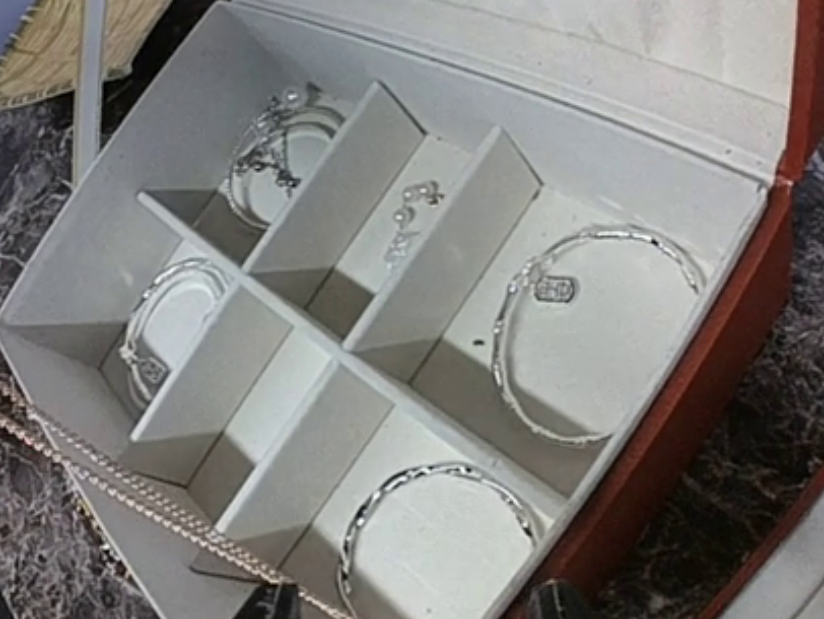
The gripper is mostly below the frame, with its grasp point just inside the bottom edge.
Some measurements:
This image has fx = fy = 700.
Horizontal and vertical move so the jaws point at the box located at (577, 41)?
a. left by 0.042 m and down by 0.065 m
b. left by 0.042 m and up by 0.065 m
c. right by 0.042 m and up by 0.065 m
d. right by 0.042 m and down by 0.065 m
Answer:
c.
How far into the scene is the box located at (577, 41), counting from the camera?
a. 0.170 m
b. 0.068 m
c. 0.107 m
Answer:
a.
